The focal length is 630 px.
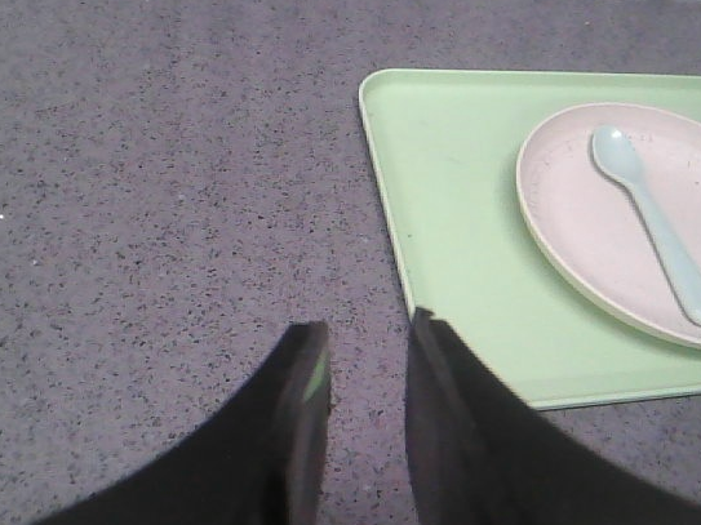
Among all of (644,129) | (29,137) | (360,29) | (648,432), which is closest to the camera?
(648,432)

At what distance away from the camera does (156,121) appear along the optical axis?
1.353 ft

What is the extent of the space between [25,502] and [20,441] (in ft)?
0.087

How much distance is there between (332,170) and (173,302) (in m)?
0.134

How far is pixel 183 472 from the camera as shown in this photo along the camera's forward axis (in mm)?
71

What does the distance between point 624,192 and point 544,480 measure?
398mm

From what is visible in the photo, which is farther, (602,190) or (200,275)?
(602,190)

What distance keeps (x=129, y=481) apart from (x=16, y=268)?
1.004 ft

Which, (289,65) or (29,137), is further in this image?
(289,65)

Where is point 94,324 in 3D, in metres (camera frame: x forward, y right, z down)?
(0.323, -0.127, 0.030)

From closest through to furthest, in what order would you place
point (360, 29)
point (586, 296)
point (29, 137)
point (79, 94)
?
1. point (586, 296)
2. point (29, 137)
3. point (79, 94)
4. point (360, 29)

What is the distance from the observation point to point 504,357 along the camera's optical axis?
0.341 meters

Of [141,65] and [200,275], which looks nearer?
[200,275]

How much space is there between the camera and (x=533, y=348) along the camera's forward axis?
34.6cm

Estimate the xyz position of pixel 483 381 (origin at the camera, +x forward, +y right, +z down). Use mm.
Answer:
(93, 19, 17)

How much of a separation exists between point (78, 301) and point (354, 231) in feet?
0.505

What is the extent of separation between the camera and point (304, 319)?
0.340m

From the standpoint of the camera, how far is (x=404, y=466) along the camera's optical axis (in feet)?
0.992

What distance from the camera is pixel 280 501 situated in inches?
3.09

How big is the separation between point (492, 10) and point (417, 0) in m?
0.069

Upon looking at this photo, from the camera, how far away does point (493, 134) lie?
1.466ft

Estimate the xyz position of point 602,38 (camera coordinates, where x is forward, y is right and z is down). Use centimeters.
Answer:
(55.4, 22.6, -20.2)

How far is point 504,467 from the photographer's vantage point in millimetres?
71
